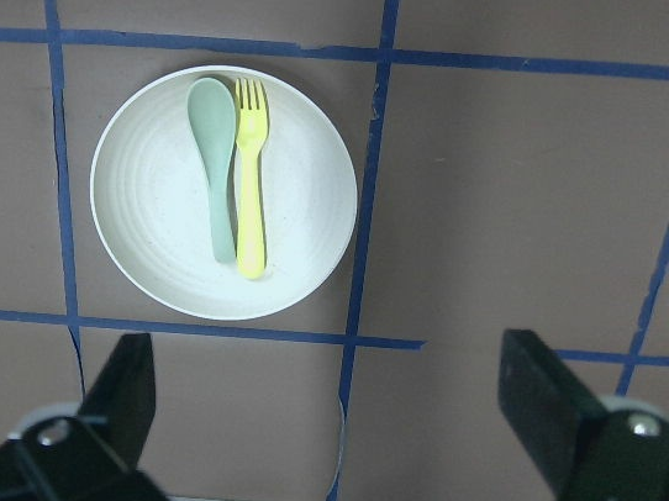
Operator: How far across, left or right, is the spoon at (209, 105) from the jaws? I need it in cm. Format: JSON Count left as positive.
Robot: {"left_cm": 7.1}
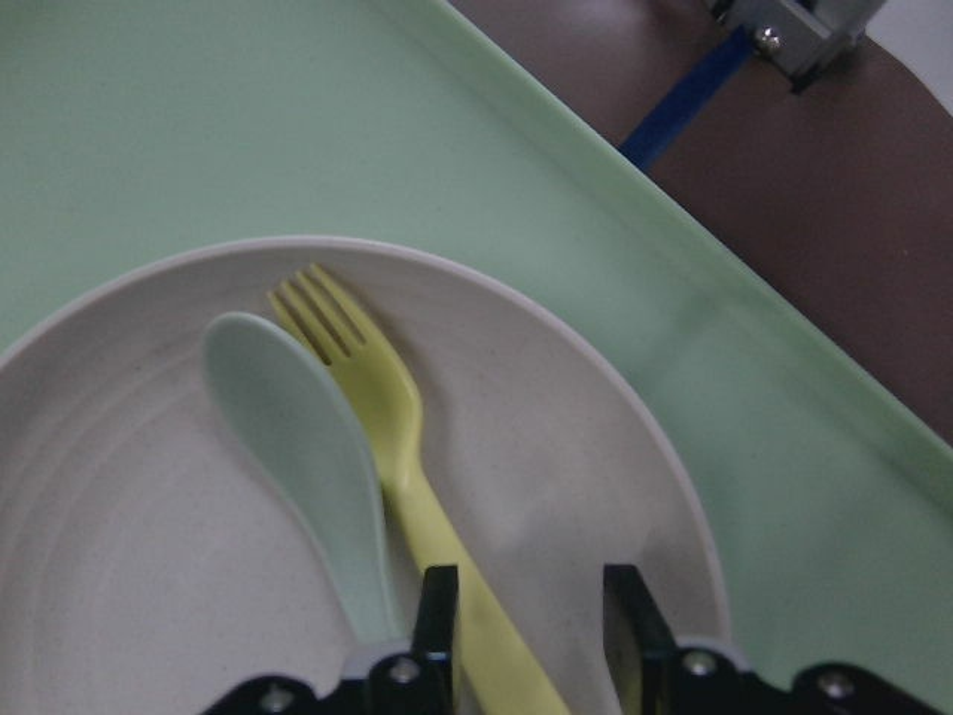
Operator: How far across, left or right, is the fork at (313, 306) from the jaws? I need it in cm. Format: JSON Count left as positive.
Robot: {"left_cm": 5.6}
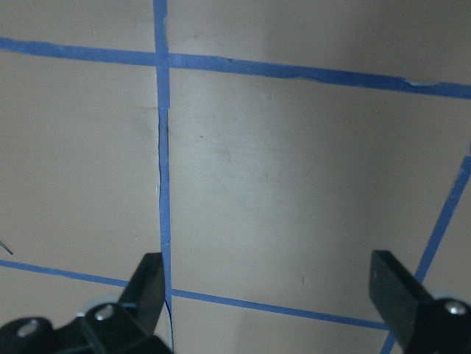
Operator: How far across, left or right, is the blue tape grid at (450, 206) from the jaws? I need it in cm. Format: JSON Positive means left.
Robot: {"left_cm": -15.5}
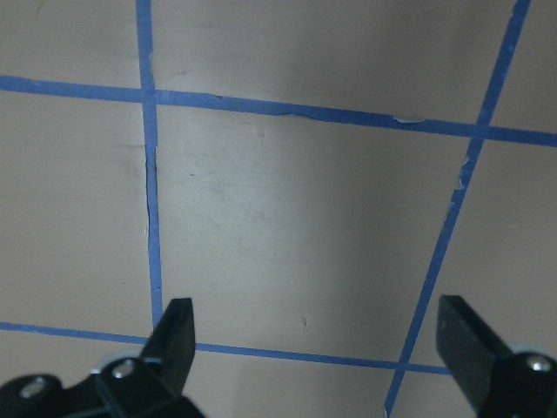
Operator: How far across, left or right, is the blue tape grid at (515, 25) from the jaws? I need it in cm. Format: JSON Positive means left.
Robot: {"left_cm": -13.5}
